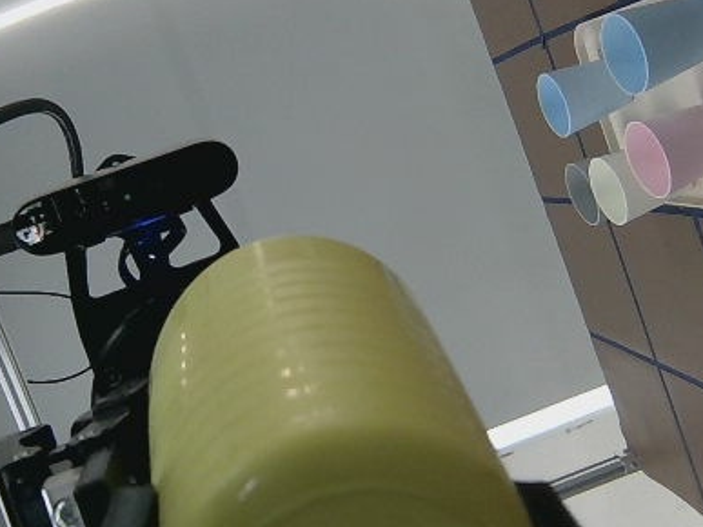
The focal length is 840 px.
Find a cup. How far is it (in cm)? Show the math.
Location: (676, 148)
Endpoints: (677, 112), (695, 178)
Size in the image = sqrt((695 - 677)^2 + (178 - 112)^2) = 68 px
Physical size ≈ 6.5 cm
Depth = focal length * physical size / size in the image = 840 * 6.5 / 68 = 80.3 cm
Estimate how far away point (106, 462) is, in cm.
23.1
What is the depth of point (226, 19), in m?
2.537
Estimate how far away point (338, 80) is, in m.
2.560
